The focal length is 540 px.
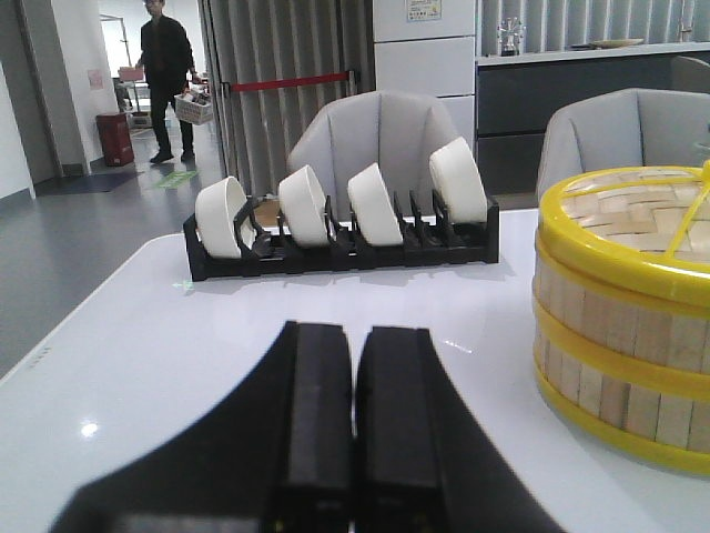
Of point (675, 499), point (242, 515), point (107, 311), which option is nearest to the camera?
point (242, 515)

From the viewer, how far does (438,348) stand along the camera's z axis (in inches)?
20.35

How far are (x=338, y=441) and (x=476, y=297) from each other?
55.4 centimetres

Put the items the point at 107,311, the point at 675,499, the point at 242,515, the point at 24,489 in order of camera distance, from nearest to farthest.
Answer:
the point at 242,515
the point at 675,499
the point at 24,489
the point at 107,311

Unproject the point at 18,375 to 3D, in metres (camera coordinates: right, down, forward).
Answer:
(-0.319, 0.126, 0.518)

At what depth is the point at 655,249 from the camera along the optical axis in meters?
0.333

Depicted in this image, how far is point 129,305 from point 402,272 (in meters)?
0.335

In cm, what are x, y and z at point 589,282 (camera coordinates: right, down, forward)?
(15.2, 2.7, 35.7)

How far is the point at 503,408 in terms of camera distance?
1.396 feet

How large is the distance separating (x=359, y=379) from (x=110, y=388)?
44.9 centimetres

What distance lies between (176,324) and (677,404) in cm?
47.3

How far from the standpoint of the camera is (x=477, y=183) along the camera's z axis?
2.277 feet

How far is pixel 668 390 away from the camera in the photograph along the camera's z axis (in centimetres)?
33.9

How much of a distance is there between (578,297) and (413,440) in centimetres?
31.9

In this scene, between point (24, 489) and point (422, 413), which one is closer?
point (422, 413)

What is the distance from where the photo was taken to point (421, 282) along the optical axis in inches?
26.12

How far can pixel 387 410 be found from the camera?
0.088m

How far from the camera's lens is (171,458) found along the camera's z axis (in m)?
0.072

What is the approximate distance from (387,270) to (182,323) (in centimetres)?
26.1

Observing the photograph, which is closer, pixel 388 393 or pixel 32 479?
pixel 388 393

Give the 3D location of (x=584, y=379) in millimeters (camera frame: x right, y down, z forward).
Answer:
(160, 96, 384)

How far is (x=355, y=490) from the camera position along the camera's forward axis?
7.5 centimetres

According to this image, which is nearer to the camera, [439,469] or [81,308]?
[439,469]
